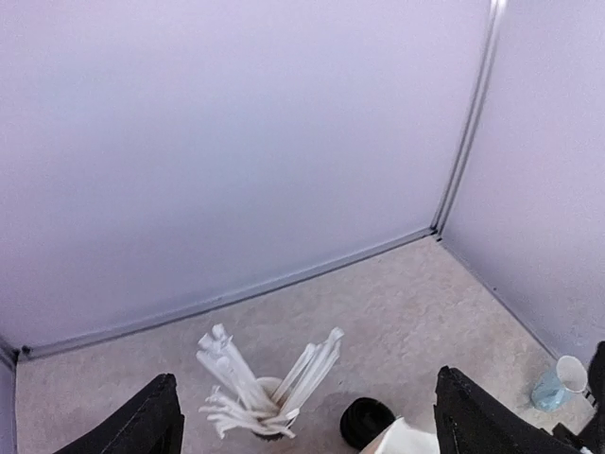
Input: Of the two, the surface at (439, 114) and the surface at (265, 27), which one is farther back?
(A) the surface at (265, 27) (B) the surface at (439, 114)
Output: B
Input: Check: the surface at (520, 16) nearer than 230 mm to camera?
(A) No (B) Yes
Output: A
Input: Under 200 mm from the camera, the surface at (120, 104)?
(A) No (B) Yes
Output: A
